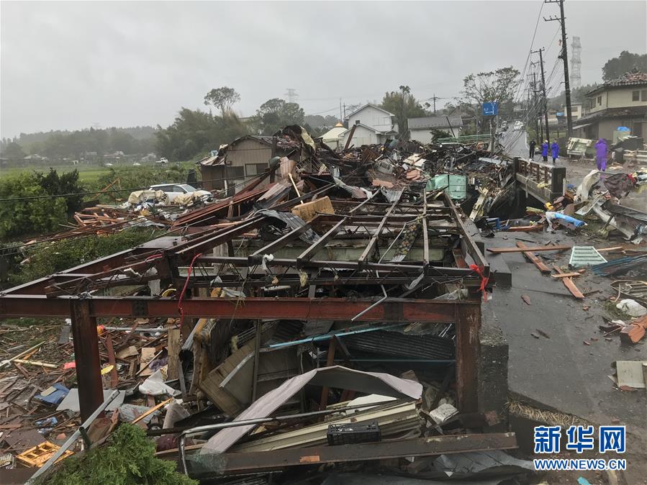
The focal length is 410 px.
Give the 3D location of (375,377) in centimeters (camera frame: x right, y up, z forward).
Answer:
(48, -125, 380)

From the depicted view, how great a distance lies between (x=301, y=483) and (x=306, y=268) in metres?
2.34

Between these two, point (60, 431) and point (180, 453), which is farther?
point (60, 431)

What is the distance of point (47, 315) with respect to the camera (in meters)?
5.00

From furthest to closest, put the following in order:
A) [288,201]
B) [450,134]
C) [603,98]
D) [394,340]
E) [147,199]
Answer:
[450,134], [603,98], [147,199], [288,201], [394,340]

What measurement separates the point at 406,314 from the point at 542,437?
220 cm

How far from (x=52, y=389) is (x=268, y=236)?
16.4 feet

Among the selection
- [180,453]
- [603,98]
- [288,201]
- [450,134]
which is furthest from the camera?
[450,134]

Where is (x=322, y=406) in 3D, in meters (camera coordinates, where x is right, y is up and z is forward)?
(-0.02, -2.01, 5.03)

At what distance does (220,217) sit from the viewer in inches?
355

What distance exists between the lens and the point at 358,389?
3.96 metres

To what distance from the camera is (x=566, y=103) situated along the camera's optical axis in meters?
27.9

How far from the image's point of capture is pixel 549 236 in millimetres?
11898

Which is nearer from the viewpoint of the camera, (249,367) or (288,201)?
(249,367)

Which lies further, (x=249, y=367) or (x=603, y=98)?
(x=603, y=98)

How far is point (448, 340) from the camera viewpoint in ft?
18.1

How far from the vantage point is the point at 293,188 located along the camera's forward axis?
10.1 m

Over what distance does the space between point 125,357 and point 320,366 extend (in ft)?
16.7

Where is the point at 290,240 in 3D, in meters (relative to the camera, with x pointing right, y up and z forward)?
(-0.46, 0.03, 5.73)

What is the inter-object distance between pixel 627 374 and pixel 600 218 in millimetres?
7874

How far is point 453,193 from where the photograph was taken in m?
19.7

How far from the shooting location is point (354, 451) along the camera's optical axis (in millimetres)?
3643

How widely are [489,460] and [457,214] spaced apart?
15.3 ft
